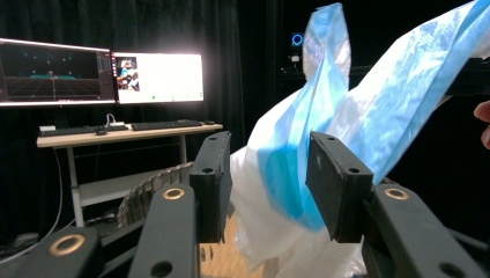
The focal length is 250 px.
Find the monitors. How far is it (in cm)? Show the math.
Pixel: (156, 78)
Endpoints: (117, 78), (201, 78)
Span in pixels = 201 - 117 = 84 px
True span ≈ 55.5 cm
Depth = focal length * true span / span in pixels = 250 * 55.5 / 84 = 165.2 cm
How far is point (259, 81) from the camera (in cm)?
150.6
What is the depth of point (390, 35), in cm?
101.7
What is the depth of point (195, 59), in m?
1.777
